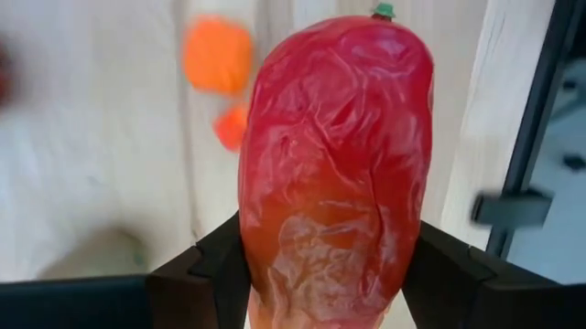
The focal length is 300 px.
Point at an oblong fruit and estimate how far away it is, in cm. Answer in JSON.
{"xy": [334, 164], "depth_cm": 7.2}
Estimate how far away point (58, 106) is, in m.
0.18
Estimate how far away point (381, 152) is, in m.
0.07
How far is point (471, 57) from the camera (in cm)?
18.4
